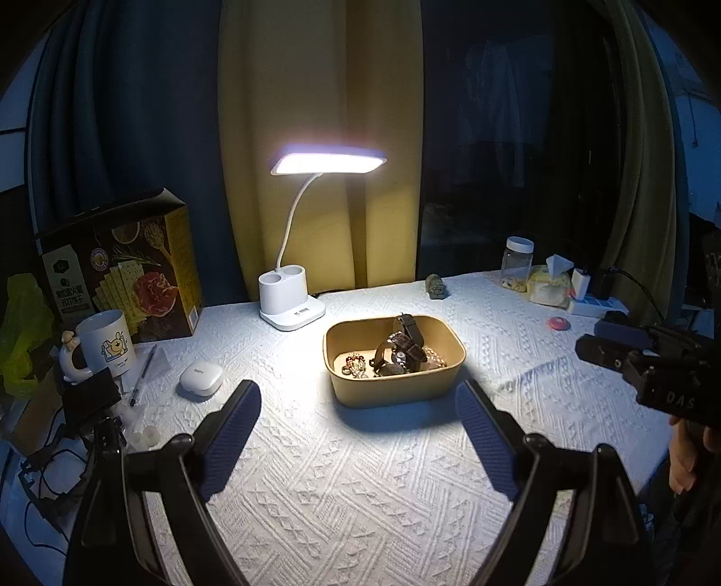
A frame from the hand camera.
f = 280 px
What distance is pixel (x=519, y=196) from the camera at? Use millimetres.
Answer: 636mm
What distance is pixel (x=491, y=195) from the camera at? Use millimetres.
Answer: 610mm
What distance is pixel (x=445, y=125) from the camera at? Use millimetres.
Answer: 492mm
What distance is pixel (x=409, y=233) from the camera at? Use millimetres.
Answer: 533mm
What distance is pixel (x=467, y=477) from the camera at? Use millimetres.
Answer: 221mm
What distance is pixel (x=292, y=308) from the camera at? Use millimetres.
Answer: 489mm
